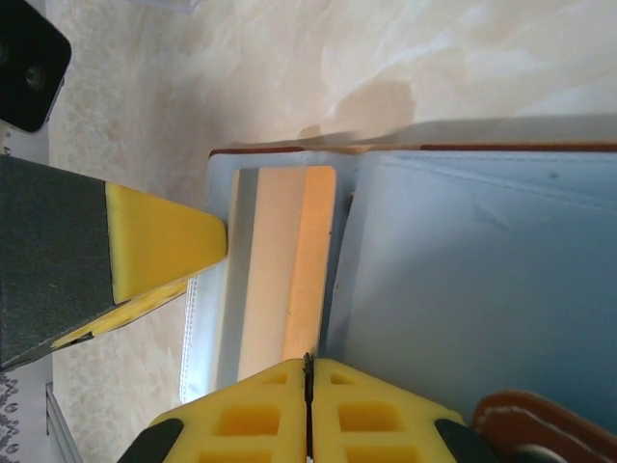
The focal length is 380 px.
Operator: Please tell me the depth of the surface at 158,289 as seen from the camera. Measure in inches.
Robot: 4.6 inches
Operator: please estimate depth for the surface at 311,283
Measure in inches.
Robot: 3.9 inches
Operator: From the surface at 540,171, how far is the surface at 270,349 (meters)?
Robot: 0.083 meters
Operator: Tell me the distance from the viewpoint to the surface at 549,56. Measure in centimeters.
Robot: 6.6 centimeters
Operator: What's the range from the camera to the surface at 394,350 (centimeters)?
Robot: 8.7 centimeters
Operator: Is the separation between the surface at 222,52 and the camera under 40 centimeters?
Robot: yes
